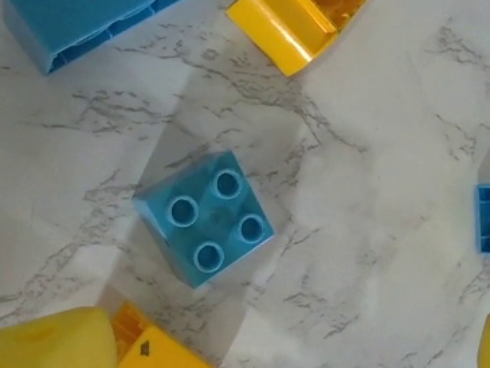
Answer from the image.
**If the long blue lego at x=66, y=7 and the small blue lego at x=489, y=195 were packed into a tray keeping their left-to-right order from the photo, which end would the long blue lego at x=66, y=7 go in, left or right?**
Left.

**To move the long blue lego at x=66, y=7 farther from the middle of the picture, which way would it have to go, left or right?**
Left.

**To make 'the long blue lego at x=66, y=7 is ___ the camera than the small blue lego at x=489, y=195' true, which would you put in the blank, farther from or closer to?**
Closer to.

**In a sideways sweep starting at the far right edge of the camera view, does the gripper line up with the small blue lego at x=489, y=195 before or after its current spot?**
Before.

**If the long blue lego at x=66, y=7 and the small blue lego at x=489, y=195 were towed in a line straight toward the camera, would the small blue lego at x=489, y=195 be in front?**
No.

